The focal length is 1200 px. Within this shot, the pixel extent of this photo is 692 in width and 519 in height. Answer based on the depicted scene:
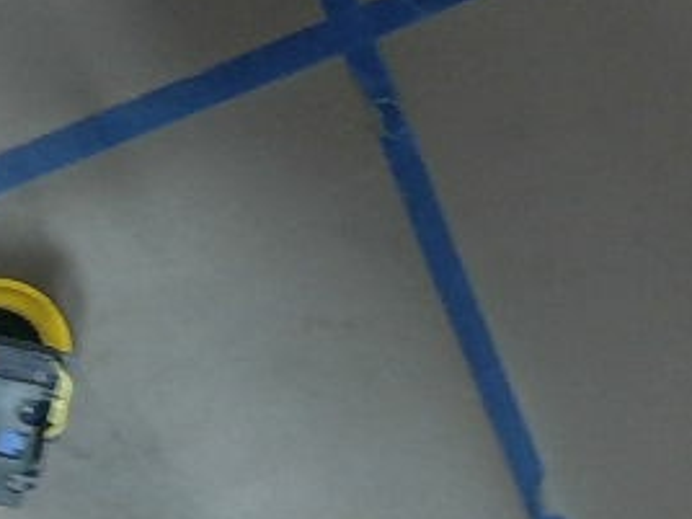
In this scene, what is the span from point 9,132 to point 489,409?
16.1 centimetres

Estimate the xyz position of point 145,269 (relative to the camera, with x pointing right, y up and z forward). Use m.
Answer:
(-0.057, -0.003, 0.337)

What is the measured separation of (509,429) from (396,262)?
0.209 ft

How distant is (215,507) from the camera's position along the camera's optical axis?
1.159 ft

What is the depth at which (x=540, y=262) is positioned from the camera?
356 millimetres

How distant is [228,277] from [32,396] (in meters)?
0.090

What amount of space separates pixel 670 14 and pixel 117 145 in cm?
16.2

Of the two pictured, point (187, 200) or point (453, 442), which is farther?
point (453, 442)

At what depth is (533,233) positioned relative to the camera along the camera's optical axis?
354 mm

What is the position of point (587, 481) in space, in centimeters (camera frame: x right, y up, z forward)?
(7.4, -6.9, 37.2)

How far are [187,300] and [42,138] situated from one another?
0.061 meters

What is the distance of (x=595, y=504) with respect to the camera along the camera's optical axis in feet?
1.228

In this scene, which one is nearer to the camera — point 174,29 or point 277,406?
point 174,29

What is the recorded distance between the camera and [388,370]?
1.163 feet

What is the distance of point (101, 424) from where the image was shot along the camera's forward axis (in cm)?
34.3

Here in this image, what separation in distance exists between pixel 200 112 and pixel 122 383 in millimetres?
81

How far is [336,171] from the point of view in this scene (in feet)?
1.118

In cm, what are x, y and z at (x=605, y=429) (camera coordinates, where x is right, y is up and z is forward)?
(7.9, -5.2, 37.0)

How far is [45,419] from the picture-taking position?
265 millimetres

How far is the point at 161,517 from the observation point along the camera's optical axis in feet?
1.152
